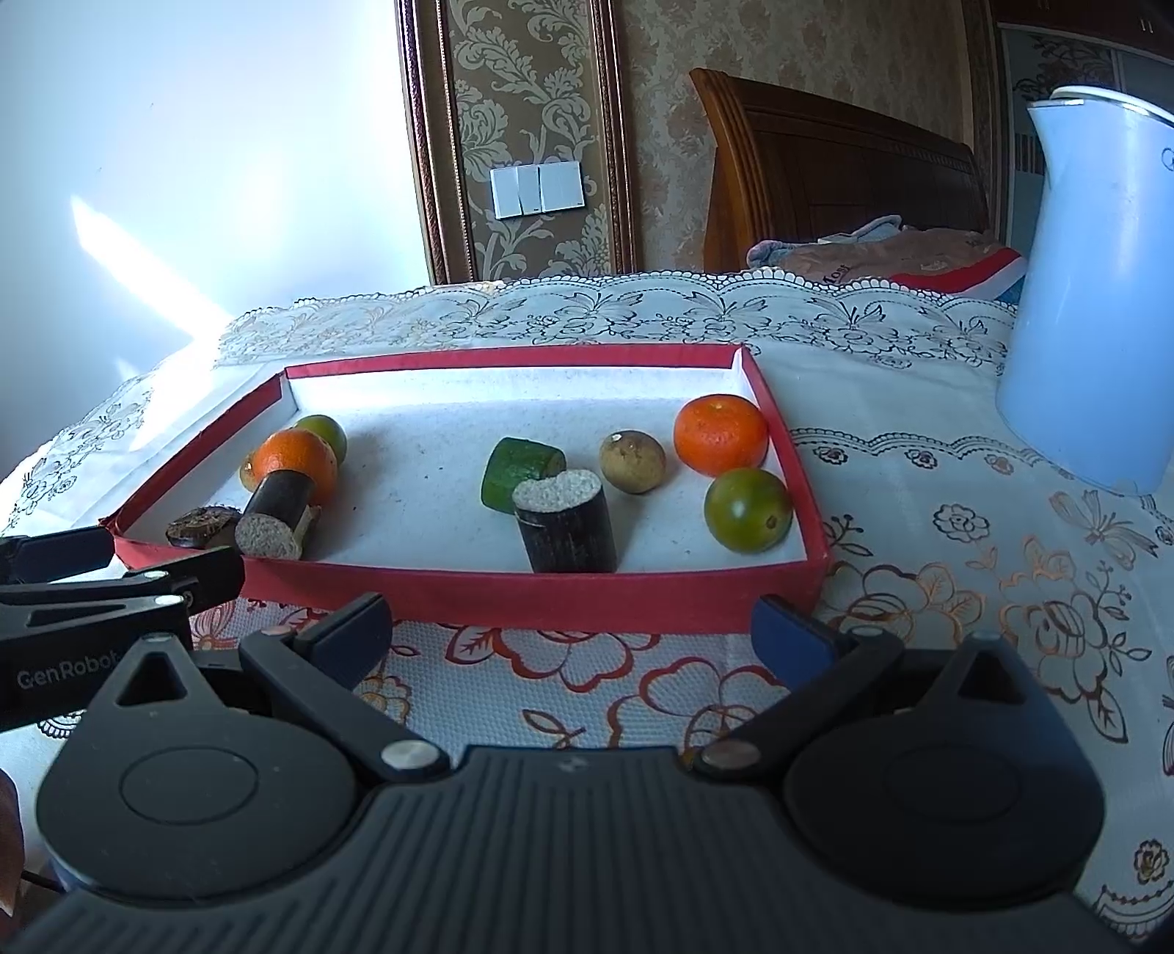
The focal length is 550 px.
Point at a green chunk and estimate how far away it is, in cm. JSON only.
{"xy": [515, 461], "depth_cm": 22.2}
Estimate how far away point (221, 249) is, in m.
0.712
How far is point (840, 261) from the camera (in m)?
0.930
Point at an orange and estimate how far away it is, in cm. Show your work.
Location: (719, 432)
Endpoints: (674, 445), (765, 423)
Span in pixels = sqrt((765 - 674)^2 + (445 - 423)^2) = 94 px
True span ≈ 4.3 cm
Depth = focal length * true span / span in pixels = 550 * 4.3 / 94 = 25.2 cm
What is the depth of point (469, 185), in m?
0.809
